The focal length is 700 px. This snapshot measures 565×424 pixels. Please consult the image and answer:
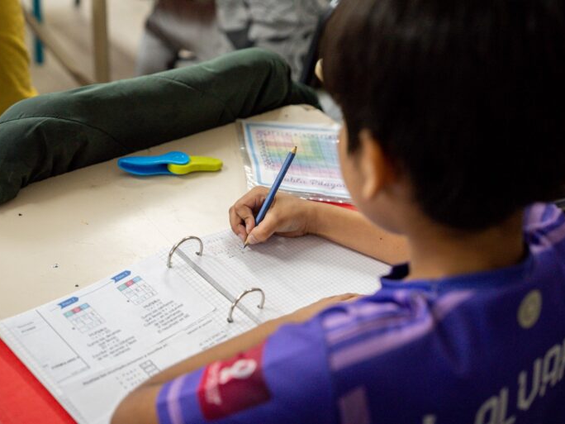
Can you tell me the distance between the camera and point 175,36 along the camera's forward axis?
7.95ft

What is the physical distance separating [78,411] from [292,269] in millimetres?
357

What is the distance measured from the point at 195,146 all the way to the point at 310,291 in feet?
1.39

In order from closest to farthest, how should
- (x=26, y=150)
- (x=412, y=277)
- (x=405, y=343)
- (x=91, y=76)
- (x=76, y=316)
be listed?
(x=405, y=343) < (x=412, y=277) < (x=76, y=316) < (x=26, y=150) < (x=91, y=76)

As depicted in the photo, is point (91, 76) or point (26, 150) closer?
point (26, 150)

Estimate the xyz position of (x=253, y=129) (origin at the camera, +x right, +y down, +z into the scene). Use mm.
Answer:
(-55, -155, 1322)

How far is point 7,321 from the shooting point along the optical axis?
2.79ft

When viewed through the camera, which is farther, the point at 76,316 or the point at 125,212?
the point at 125,212

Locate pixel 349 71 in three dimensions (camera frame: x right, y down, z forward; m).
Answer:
(0.06, -0.12, 0.59)

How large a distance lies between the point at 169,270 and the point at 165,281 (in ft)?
0.08

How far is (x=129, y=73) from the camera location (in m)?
3.08

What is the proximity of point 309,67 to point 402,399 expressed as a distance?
4.59ft

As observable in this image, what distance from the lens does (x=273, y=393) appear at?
0.58 metres

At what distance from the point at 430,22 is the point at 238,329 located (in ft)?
1.56

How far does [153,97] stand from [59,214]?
10.8 inches

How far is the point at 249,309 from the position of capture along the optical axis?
0.90 meters

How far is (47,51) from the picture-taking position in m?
3.18

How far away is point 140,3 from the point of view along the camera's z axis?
371 cm

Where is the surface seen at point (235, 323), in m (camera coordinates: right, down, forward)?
(-0.06, 0.14, 0.88)

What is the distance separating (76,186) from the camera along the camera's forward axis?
3.67 ft

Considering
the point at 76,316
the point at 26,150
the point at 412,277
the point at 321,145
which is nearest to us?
the point at 412,277

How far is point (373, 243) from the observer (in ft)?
3.36

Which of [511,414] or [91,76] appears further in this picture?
[91,76]
